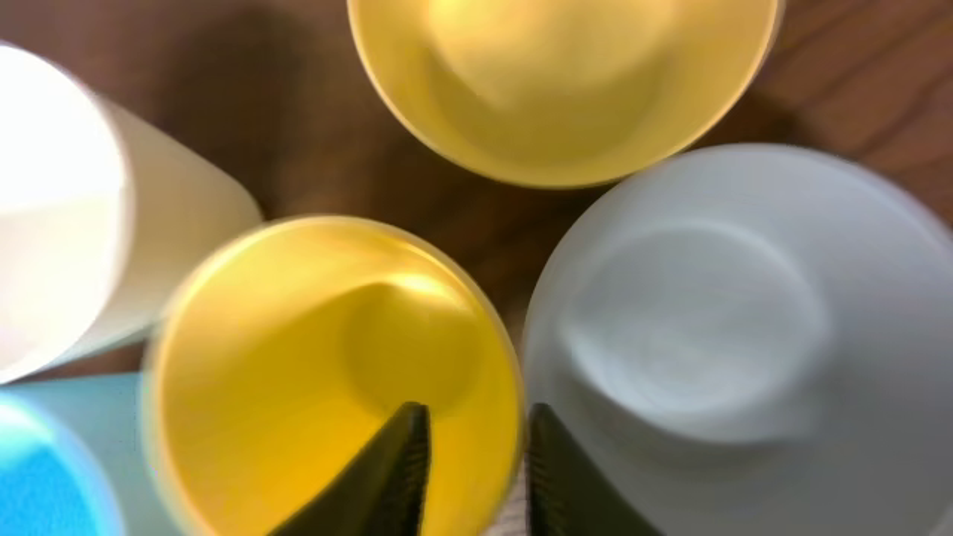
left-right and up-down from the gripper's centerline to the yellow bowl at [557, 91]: right by 3.1 centimeters, up by 5.6 centimeters
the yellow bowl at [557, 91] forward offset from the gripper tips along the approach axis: 11.5 centimeters
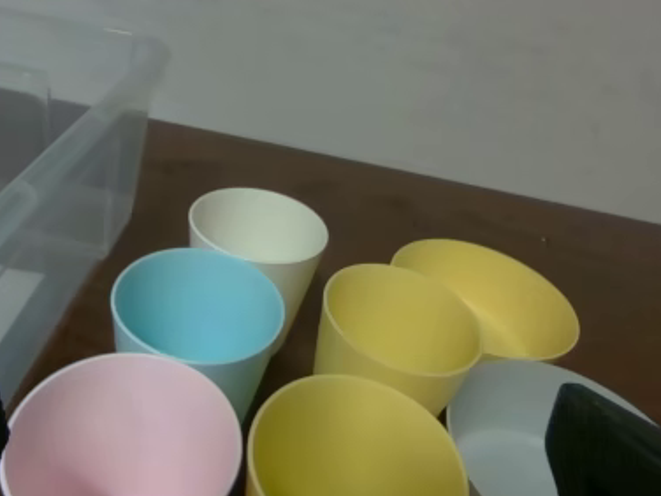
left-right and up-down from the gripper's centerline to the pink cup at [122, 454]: left by 6.1 centimeters, down by 11.6 centimeters
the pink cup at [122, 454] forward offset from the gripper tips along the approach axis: 10.2 centimeters
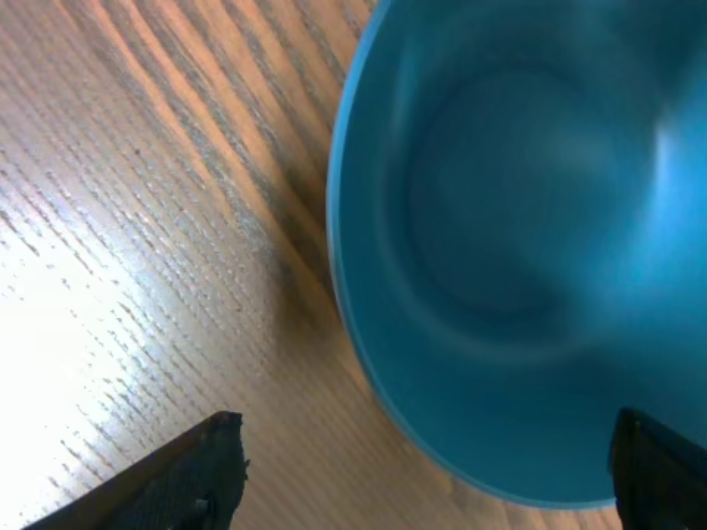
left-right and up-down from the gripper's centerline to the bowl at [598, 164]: right by 7.2 centimeters, up by 2.5 centimeters
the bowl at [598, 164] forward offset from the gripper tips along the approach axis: 11.6 centimeters
